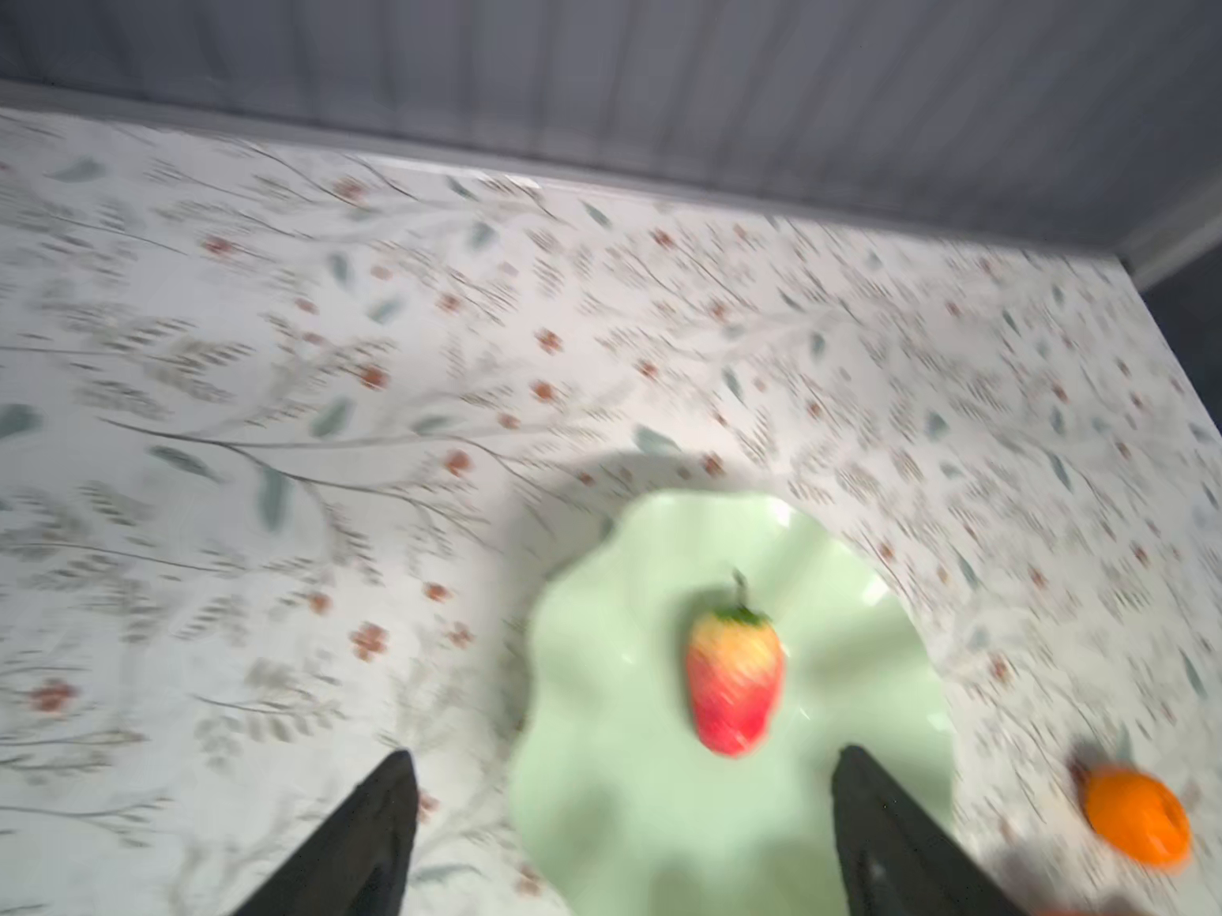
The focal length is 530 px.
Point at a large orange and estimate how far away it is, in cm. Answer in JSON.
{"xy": [1137, 814], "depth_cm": 32.4}
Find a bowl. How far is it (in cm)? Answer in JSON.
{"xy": [678, 840], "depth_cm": 27.4}
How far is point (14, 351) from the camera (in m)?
0.284
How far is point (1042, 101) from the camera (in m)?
0.484
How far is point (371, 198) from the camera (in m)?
0.384
